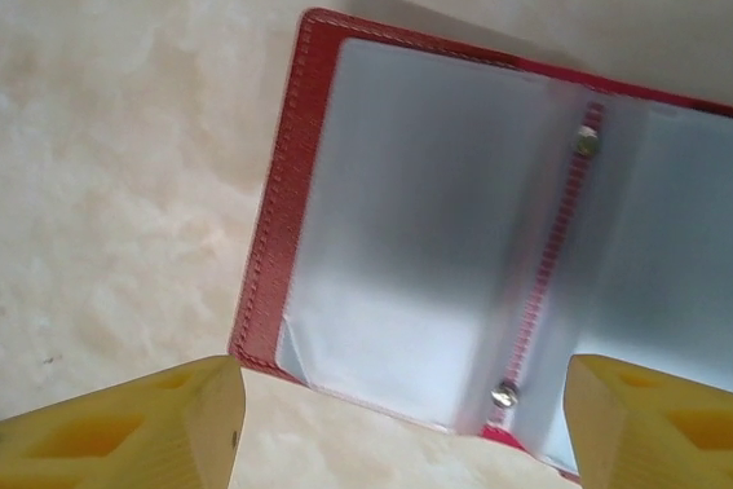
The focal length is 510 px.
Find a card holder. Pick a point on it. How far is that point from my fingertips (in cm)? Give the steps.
Where the fingertips would meet: pixel (404, 380), depth ≈ 9.3 cm
Card holder: pixel (480, 220), depth ≈ 12.9 cm
Ahead = object depth − fingertip depth = 12.9 − 9.3 = 3.6 cm
Right of the fingertips ≈ 1.9 cm
Down from the fingertips ≈ -2.7 cm
Total distance = √(ahead² + right² + down²) = √(3.6² + 1.9² + (-2.7)²) = 4.9 cm
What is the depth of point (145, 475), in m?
0.062
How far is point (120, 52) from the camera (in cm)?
18.2
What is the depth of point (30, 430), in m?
0.066
